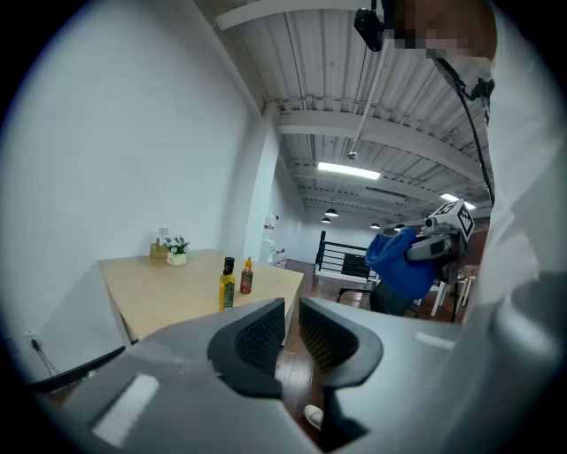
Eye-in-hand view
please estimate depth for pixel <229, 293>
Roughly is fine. Maybe 45 cm.
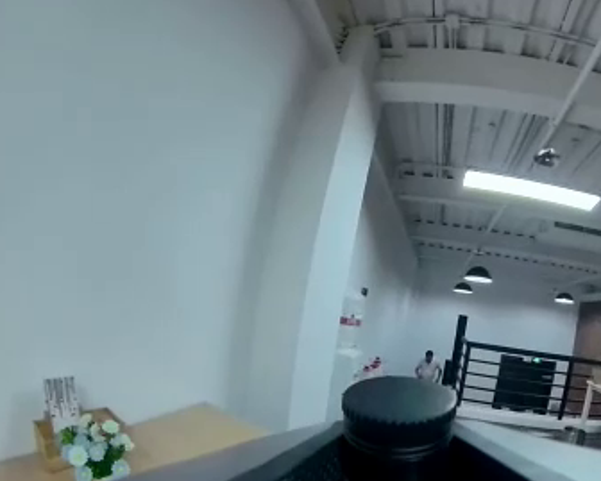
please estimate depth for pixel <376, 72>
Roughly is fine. Maybe 168 cm.
